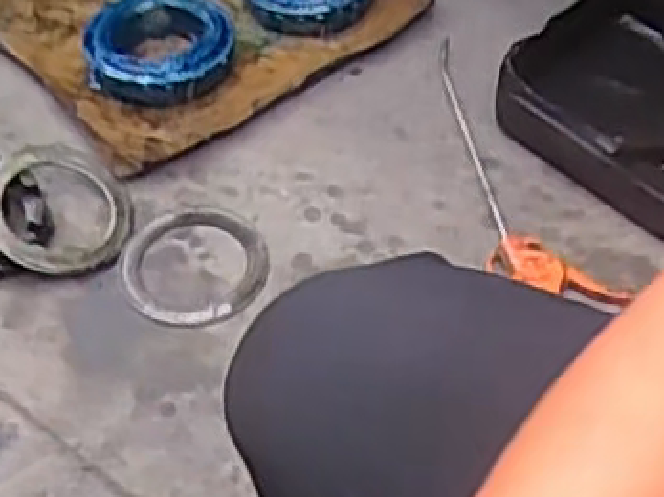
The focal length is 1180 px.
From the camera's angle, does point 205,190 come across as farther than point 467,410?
Yes

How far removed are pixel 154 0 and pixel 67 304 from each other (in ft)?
1.160

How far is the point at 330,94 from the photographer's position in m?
1.140

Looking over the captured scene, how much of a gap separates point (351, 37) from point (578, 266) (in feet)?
1.141

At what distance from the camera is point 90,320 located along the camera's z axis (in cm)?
97.0

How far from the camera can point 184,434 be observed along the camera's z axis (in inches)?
36.08

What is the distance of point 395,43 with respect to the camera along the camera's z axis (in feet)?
3.880

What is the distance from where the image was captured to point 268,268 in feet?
3.344

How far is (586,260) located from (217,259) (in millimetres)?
318

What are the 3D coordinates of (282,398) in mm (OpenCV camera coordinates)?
(-22, 67, 535)

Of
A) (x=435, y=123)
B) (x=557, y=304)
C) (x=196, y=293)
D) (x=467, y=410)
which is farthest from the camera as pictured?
(x=435, y=123)

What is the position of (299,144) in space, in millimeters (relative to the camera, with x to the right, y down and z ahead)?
(-30, -98, 1106)

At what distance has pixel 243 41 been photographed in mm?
1193

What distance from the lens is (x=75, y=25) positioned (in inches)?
48.33

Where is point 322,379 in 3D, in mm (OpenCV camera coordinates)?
(-4, 58, 530)

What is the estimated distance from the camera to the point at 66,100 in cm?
114.5

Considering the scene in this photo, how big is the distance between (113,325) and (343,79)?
0.345 m

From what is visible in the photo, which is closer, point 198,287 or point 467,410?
point 467,410

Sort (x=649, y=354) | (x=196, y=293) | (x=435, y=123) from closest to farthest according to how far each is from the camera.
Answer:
(x=649, y=354), (x=196, y=293), (x=435, y=123)

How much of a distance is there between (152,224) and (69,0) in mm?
320

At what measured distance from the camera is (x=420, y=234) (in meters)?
1.035

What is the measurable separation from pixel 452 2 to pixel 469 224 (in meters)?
0.293

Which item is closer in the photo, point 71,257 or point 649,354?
point 649,354
